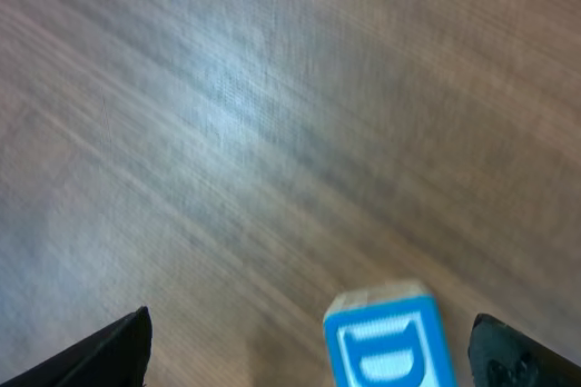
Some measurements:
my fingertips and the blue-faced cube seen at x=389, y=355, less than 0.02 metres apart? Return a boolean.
false
